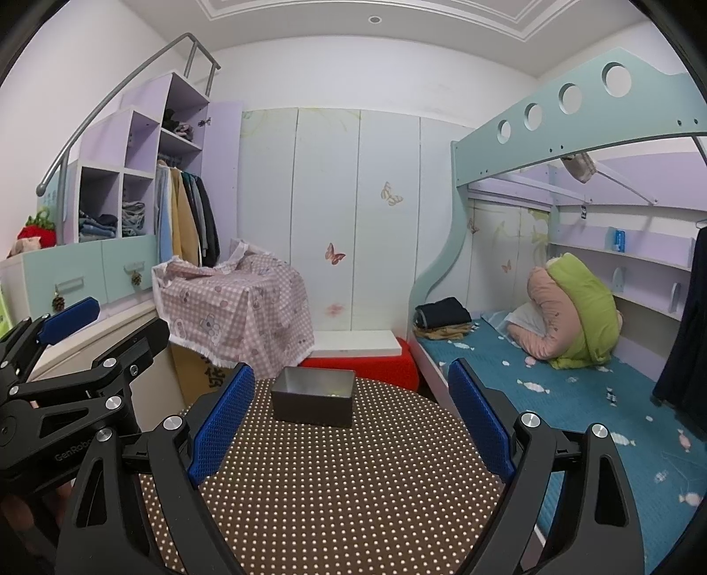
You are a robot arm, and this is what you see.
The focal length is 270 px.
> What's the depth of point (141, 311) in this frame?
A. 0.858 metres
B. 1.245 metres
A
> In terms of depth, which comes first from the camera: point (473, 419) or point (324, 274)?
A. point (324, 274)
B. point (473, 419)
B
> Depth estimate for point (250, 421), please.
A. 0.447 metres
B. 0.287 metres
A
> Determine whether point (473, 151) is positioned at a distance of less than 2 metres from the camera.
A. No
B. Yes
B
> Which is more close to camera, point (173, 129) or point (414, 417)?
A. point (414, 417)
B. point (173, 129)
A
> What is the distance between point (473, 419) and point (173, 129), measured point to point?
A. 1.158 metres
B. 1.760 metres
B
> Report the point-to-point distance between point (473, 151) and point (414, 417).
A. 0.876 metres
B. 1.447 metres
B
